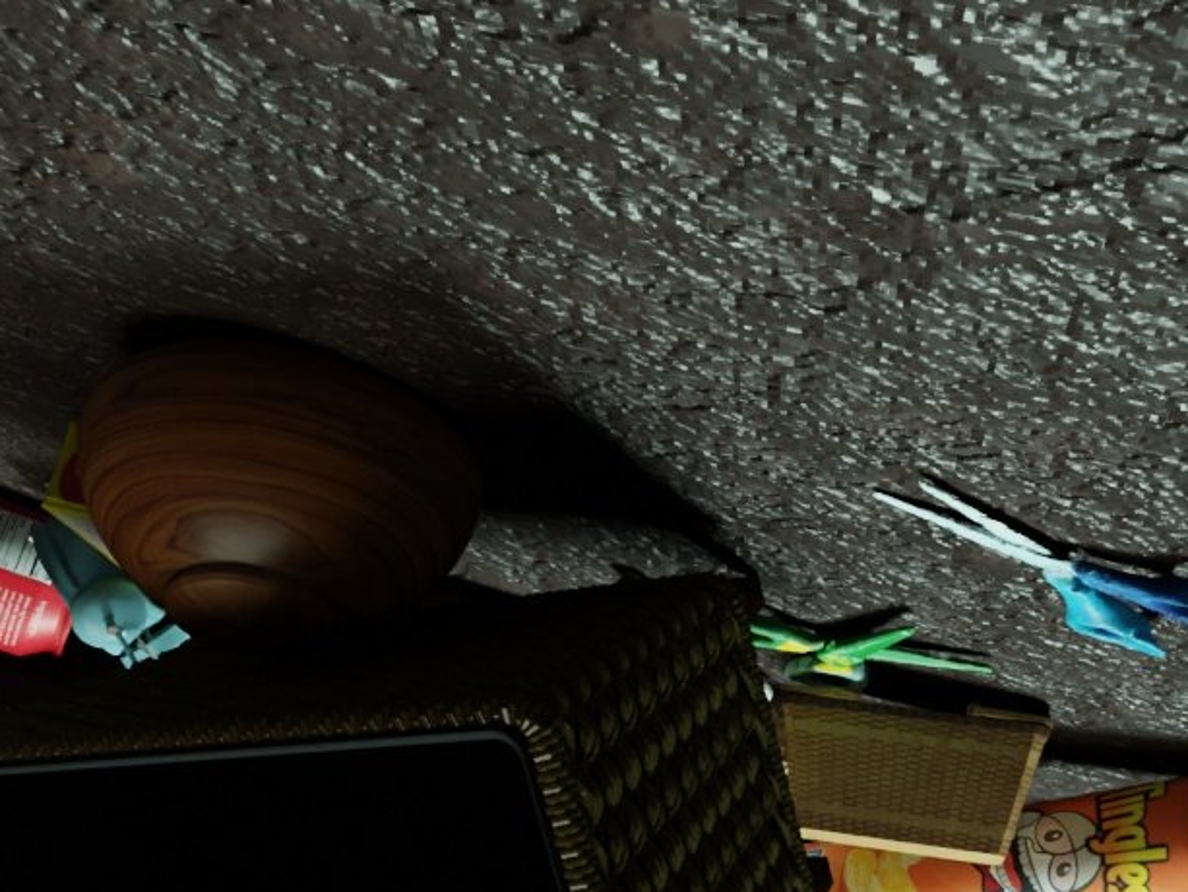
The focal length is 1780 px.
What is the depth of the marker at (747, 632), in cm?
77.5
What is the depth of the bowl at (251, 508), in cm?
63.2
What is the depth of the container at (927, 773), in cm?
76.6
